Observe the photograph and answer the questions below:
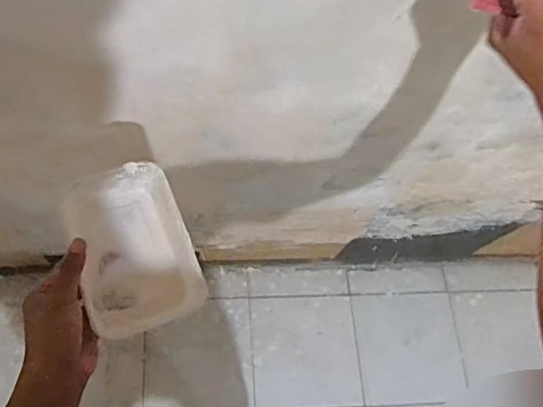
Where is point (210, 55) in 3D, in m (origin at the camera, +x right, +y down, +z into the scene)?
(-0.070, -0.170, 0.572)

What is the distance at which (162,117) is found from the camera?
2.272ft

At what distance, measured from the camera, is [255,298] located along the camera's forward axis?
1.492 m

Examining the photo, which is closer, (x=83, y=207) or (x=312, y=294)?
(x=83, y=207)

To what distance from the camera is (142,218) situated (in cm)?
56.6

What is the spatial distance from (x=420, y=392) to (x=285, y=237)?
0.586 metres

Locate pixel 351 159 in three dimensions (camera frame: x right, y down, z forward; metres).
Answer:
(0.134, -0.078, 0.887)

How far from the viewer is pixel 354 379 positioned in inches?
57.88

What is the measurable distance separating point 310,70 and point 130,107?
9.48 inches

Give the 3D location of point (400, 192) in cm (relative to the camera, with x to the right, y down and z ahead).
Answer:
(25.5, -2.5, 105.6)

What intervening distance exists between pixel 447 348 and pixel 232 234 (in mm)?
714

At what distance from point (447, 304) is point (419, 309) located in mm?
85

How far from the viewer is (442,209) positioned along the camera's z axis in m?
1.181

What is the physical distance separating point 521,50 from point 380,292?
1.228 m

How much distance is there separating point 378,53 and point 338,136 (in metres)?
0.200

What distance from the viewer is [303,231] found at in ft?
4.130

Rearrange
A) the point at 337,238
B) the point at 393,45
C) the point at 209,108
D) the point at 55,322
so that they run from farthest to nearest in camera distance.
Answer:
the point at 337,238, the point at 209,108, the point at 393,45, the point at 55,322

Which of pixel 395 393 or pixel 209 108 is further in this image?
pixel 395 393

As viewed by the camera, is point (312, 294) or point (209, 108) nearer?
point (209, 108)

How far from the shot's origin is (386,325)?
1.528m

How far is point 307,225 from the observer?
4.000ft

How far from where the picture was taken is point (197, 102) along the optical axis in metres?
0.670

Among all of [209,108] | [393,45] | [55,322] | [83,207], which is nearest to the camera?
[55,322]
